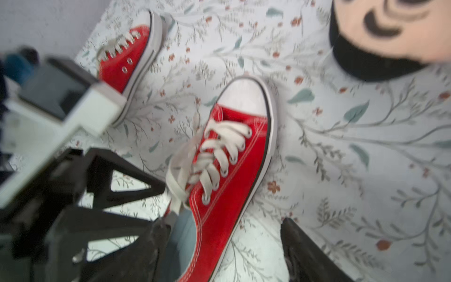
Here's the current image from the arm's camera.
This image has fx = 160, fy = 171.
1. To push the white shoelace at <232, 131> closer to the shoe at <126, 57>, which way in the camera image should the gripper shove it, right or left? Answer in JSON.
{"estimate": "left"}
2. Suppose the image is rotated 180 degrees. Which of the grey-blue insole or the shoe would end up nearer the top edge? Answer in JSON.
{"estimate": "the grey-blue insole"}
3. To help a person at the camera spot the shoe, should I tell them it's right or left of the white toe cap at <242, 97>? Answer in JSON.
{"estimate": "left"}
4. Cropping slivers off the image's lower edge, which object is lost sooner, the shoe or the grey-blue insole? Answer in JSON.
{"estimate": "the grey-blue insole"}
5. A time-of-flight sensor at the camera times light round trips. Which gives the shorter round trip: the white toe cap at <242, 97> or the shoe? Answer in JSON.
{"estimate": "the white toe cap"}
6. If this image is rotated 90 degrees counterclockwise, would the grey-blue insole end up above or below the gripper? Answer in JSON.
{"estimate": "below"}
